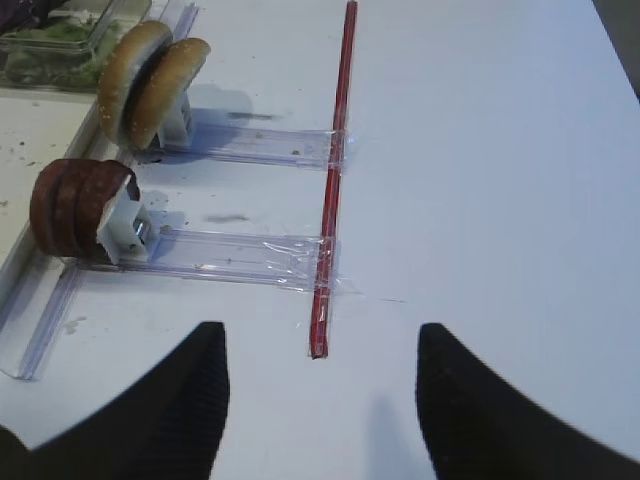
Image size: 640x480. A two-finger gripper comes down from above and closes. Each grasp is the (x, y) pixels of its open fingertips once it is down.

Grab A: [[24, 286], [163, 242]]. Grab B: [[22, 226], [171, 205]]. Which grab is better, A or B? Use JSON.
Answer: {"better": "B", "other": "slips"}

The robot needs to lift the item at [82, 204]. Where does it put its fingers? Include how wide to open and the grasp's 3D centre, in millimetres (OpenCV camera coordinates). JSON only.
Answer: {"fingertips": [[19, 250], [160, 186]], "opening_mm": 90, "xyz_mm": [-145, -5, 311]}

